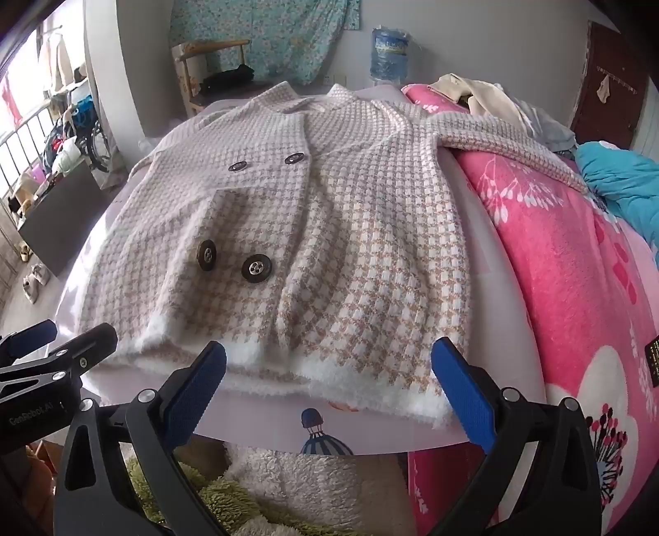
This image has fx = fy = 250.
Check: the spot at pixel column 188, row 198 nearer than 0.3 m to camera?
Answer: Yes
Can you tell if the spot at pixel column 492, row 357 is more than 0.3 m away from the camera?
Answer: No
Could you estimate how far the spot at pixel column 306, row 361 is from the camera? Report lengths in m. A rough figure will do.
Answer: 0.16
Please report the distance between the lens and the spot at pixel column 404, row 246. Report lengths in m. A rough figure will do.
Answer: 0.20
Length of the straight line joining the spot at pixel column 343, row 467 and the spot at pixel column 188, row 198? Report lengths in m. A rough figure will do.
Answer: 0.27
